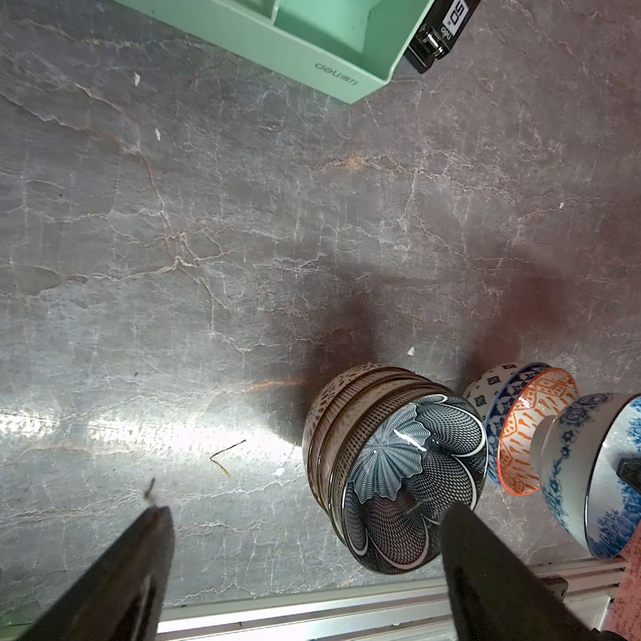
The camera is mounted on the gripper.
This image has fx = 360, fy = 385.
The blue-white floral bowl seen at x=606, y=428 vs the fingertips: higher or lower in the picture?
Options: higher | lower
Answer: higher
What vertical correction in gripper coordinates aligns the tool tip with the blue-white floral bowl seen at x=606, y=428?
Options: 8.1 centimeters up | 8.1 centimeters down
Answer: 8.1 centimeters down
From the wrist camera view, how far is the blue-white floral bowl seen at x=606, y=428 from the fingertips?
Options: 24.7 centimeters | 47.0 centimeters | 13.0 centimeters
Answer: 24.7 centimeters
